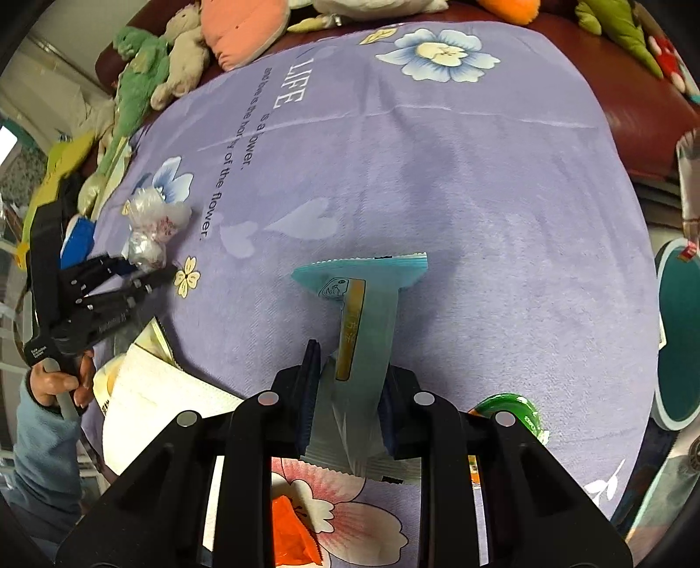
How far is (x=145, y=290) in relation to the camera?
0.629ft

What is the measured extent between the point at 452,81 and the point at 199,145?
0.316 meters

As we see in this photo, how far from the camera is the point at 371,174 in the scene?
189mm

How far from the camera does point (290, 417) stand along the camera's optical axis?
0.073 m

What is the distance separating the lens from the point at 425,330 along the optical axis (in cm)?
15.0

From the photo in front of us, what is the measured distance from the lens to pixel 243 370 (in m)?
0.183

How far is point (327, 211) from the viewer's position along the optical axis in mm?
193

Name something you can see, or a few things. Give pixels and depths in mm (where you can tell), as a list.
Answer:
- teal snack wrapper [368,302]: 98 mm
- blanket [481,197]: 157 mm
- green wrapper [523,409]: 118 mm
- orange wrapper [293,533]
- white paper towel [149,402]: 155 mm

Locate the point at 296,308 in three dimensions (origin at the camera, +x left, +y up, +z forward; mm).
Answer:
(33, -18, 181)

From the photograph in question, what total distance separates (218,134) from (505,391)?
389 millimetres

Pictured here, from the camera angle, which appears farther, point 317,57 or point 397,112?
point 317,57

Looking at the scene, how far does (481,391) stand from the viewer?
0.130m

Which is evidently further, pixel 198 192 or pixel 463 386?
pixel 198 192

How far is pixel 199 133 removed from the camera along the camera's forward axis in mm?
300

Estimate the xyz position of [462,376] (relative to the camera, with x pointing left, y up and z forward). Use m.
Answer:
(-0.067, -0.054, 0.136)

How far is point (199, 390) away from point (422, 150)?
24.8 centimetres

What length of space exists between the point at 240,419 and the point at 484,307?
0.448 feet

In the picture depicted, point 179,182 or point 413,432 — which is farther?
point 179,182
